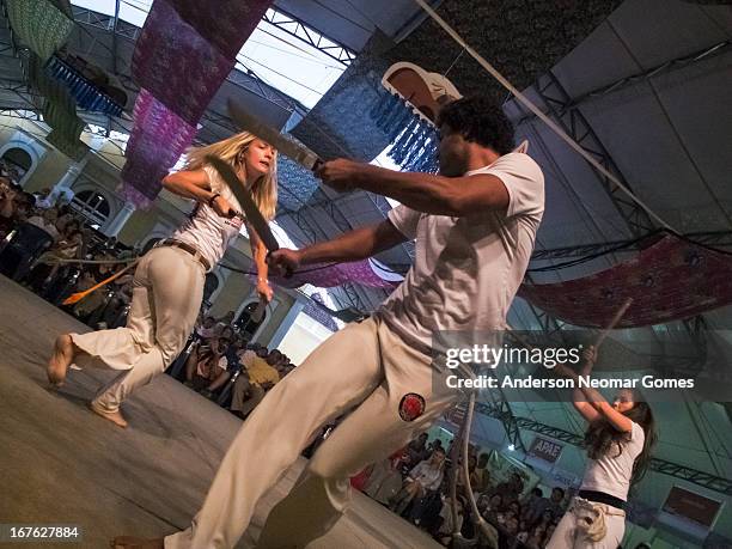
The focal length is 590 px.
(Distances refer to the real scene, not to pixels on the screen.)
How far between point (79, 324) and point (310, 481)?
8.07 metres

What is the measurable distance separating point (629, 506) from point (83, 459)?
13.0 m

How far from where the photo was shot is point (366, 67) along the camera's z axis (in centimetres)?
807

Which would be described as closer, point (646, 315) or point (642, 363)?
point (646, 315)

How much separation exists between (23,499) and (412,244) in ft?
50.3

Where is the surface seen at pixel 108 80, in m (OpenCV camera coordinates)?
(-5.58, -4.19, 12.73)

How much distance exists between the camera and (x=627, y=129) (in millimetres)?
9023

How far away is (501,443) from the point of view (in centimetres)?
1781

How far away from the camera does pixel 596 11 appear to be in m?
4.80

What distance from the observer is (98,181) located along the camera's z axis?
97.4ft

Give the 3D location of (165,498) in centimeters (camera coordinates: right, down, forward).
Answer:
(-79, 88, 231)

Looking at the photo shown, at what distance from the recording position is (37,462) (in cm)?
186

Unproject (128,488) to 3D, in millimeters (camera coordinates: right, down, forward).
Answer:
(-865, 780, 2143)

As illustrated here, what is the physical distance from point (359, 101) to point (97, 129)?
24.3 meters

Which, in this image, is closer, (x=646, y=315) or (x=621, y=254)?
(x=646, y=315)

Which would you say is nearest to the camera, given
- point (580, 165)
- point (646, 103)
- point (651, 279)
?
point (651, 279)

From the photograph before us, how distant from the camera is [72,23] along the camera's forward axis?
790cm

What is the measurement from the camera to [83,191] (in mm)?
29547

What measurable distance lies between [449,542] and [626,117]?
22.2ft

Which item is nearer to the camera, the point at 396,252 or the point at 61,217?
the point at 61,217

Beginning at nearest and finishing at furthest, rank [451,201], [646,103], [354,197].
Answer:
1. [451,201]
2. [646,103]
3. [354,197]

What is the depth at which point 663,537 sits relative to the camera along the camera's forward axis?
38.4 ft

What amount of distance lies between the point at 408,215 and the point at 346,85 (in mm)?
6983
